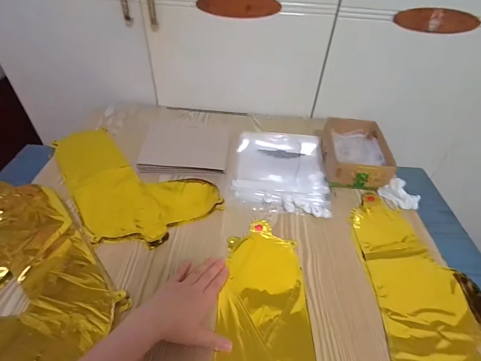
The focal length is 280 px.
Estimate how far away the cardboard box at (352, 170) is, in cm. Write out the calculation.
Opposite edges: (322, 156), (393, 157)
Real span ≈ 16.4 cm
Span in the image = √((393 − 322)² + (157 − 156)²) = 71 px
Distance = focal length × real span ÷ span in the image = 280 × 16.4 ÷ 71 = 64.7 cm
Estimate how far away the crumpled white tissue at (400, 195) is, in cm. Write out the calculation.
Opposite edges: (382, 186), (417, 209)
Real span ≈ 8.7 cm
Span in the image = √((417 − 382)² + (209 − 186)²) = 42 px
Distance = focal length × real span ÷ span in the image = 280 × 8.7 ÷ 42 = 58.0 cm
